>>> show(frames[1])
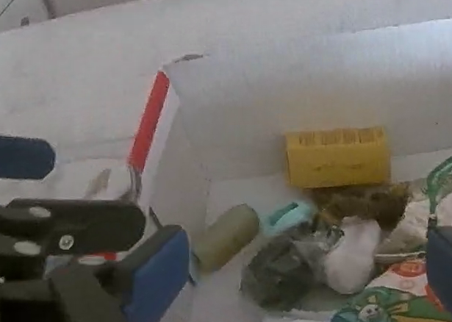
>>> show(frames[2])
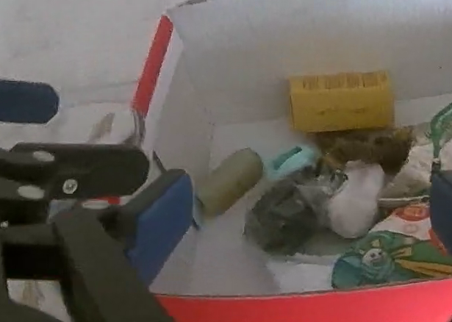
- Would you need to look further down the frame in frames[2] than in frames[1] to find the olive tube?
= no
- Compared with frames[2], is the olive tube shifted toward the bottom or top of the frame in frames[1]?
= bottom
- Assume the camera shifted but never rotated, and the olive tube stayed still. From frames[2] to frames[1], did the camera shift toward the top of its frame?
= yes
